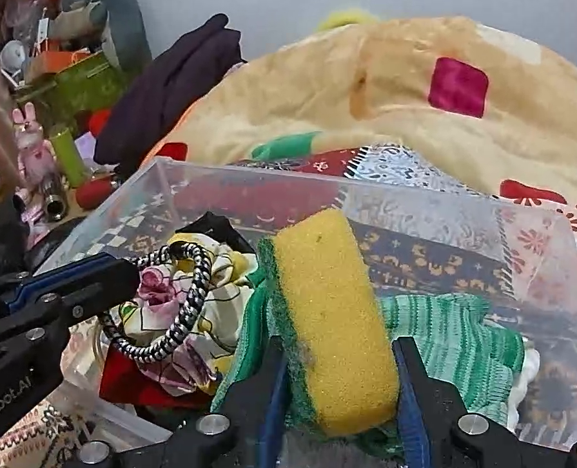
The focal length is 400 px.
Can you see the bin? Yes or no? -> Yes.
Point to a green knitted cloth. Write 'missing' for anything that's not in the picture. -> (450, 349)
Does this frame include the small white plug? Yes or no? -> No.
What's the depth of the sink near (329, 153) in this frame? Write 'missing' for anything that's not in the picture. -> missing
